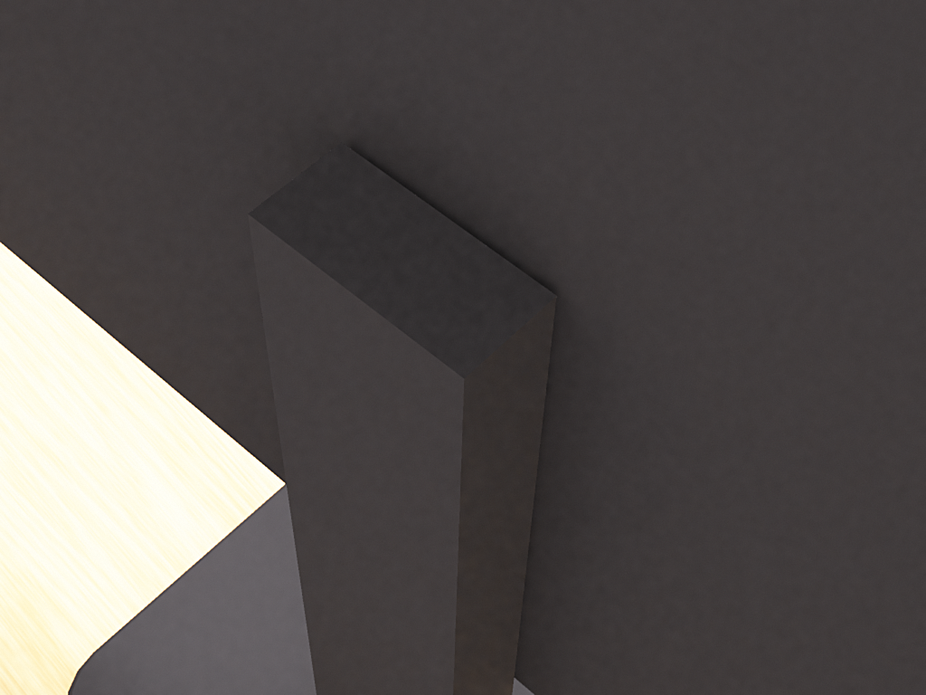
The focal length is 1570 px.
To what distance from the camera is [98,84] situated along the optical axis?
0.376 m

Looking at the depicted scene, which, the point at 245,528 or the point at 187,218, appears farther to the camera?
the point at 245,528

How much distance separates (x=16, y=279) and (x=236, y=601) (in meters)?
0.180

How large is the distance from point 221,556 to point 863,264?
0.370 metres

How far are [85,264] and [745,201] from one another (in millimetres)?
279

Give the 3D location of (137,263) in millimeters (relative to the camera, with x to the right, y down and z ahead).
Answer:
(-90, -23, 434)

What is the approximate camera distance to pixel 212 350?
0.435 metres

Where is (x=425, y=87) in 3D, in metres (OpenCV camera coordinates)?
(-0.007, -0.046, 0.276)

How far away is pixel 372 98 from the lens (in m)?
0.291

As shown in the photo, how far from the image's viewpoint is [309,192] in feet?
0.979

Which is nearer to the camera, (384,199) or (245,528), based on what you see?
(384,199)

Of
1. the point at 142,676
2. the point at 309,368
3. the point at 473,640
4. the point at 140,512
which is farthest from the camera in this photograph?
the point at 140,512

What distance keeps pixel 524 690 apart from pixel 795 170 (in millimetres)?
338

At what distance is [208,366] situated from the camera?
0.446 m

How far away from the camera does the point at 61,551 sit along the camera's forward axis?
0.566 m

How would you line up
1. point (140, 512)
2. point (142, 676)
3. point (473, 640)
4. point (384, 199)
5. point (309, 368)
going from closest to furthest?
point (384, 199) < point (309, 368) < point (473, 640) < point (142, 676) < point (140, 512)

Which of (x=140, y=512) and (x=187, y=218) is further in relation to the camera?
(x=140, y=512)

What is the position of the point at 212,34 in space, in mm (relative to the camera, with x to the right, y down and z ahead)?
(-51, -64, 319)

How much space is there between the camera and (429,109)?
0.279m

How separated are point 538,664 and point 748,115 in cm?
22.2

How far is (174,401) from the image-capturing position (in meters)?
0.604

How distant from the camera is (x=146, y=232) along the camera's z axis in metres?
0.414

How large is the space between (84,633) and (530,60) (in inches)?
14.23
